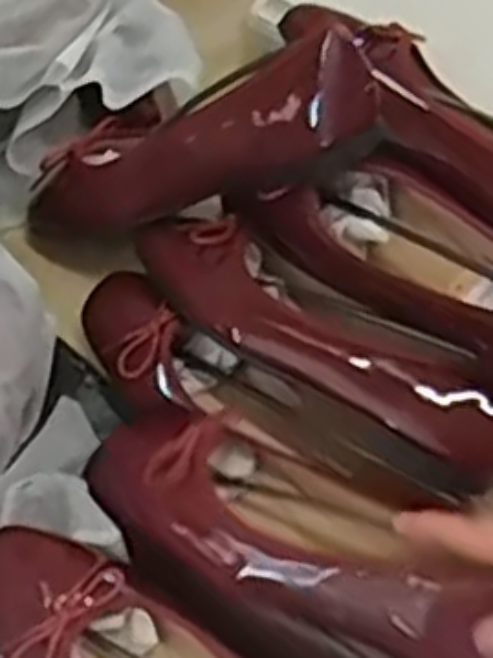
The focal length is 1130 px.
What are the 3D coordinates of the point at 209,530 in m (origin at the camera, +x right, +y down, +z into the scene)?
(-0.019, 0.103, 0.593)

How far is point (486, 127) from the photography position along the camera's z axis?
2.174 ft

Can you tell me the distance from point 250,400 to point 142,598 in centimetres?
12.9

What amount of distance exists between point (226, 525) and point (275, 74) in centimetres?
23.9

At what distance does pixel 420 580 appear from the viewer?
0.539 metres

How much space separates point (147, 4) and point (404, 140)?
0.207 metres

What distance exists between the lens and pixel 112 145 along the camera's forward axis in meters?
0.695

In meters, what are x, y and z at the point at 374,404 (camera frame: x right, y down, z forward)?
(0.069, 0.039, 0.615)

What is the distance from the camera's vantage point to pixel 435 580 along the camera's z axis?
1.759 ft

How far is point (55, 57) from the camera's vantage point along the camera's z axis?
675mm

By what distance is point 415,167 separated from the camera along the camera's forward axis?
0.652m

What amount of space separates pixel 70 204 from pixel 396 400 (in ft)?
0.785

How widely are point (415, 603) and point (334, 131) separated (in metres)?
0.240

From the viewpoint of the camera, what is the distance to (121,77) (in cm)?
72.1

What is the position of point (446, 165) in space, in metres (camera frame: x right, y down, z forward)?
(0.116, -0.095, 0.655)

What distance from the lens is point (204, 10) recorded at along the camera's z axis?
32.80 inches

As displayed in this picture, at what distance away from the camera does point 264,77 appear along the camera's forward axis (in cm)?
60.6

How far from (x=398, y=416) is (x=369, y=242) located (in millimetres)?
96
